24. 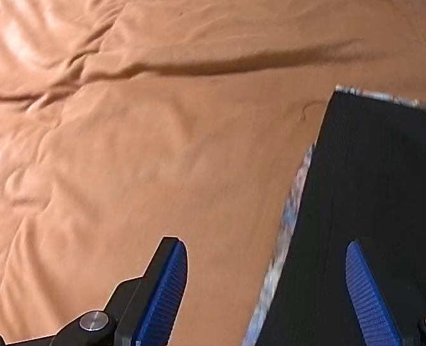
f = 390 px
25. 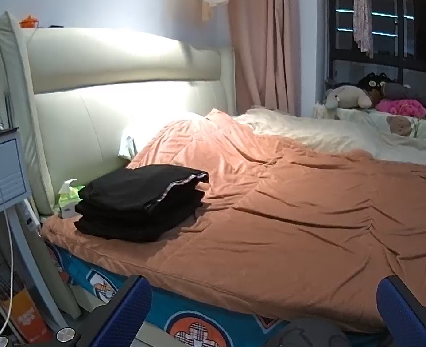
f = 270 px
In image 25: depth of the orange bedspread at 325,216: 66.7 centimetres
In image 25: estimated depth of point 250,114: 172.4 centimetres
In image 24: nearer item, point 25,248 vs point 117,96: point 25,248
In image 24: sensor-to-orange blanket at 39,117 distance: 37.1 centimetres
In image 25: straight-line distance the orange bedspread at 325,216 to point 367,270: 23.8 centimetres
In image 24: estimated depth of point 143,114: 35.3 centimetres
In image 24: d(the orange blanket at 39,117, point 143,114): 11.8 centimetres
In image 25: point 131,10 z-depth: 125.4 centimetres
